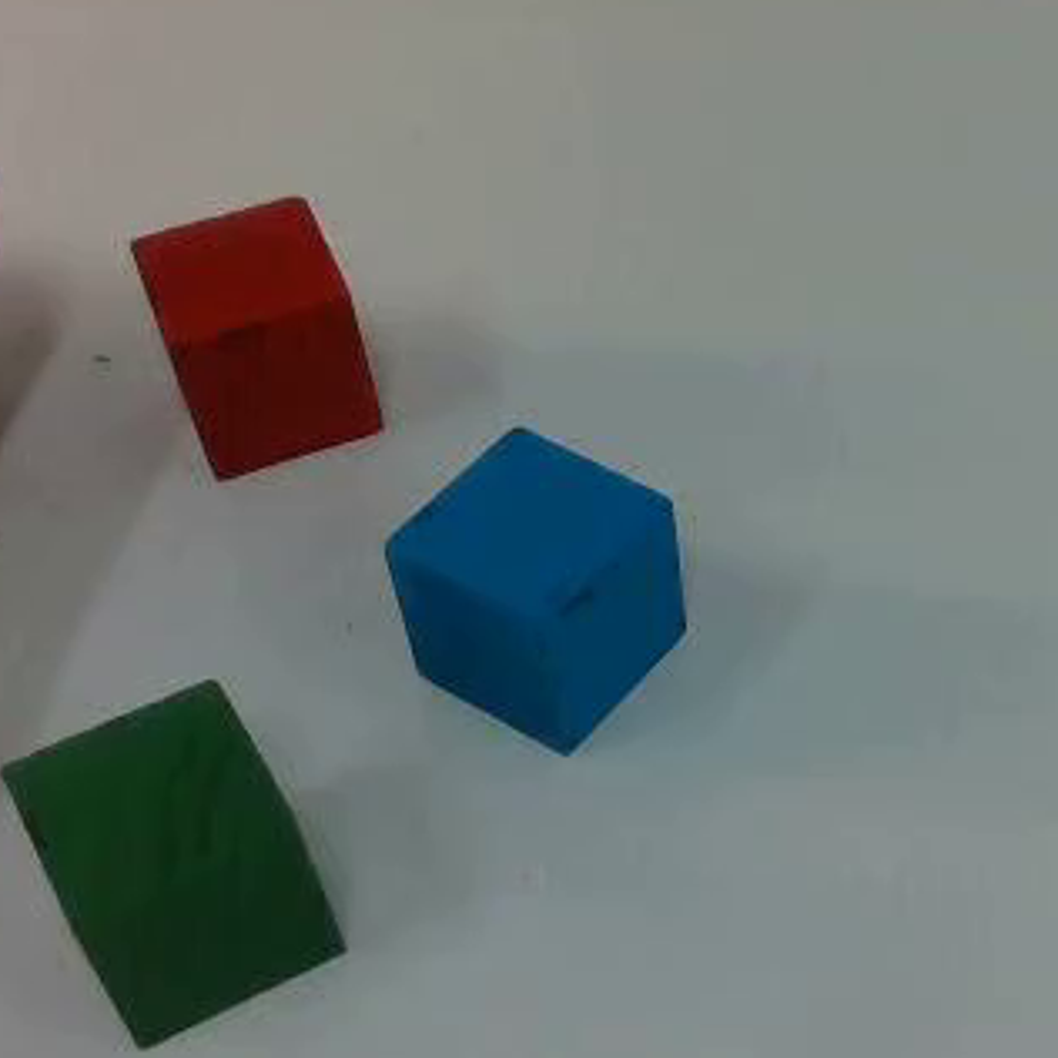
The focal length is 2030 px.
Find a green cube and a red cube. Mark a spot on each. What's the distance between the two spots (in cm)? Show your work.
Green cube: pixel (175, 862), depth ≈ 42.4 cm
Red cube: pixel (256, 339), depth ≈ 54.1 cm
Difference across the image ≈ 13.0 cm
Depth difference = 54.1 - 42.4 = 11.7 cm
Straight-line distance = √(difference across the image² + depth difference²) = √(13.0² + 11.7²) = 17.5 cm
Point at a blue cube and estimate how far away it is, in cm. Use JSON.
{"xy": [544, 587], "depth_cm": 47.1}
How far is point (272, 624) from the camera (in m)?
0.533
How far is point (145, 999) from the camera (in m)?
0.439
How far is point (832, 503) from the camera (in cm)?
55.6
